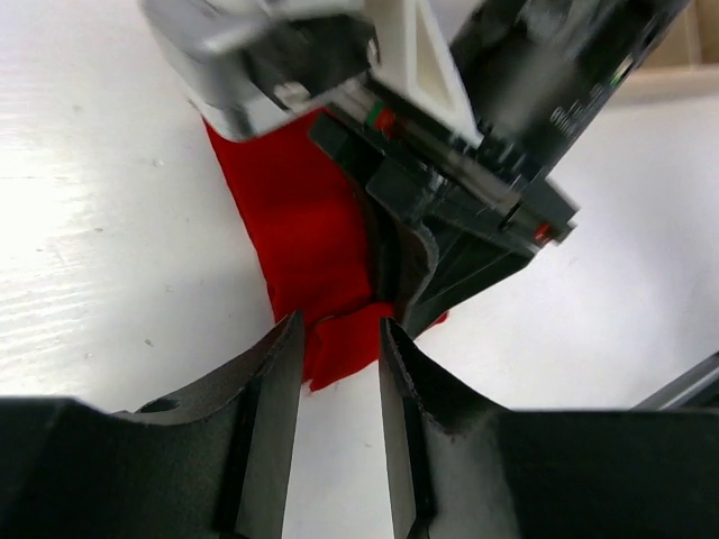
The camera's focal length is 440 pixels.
Camera-to-spot at pixel column 554, row 122 range in mm? A rough figure will do. approximately 137 mm
The spot at pixel column 675, row 35 or the spot at pixel column 275, row 142: which one is farther away from the camera? the spot at pixel column 675, row 35
Give the depth of the spot at pixel column 433, row 47 relative to the camera. (Unit: mm) A rough figure will do. approximately 98 mm
What's the distance to the spot at pixel column 572, row 51 from the camera position in mm? A rough figure will do. approximately 129 mm
How much greater is the camera distance to the spot at pixel column 227, row 328 than to the spot at pixel column 246, row 496 in mm? A rough figure will do. approximately 124 mm
How far apart, point to point, are the spot at pixel column 246, row 496 and the spot at pixel column 675, row 35 in mm? A rough figure will do. approximately 407 mm
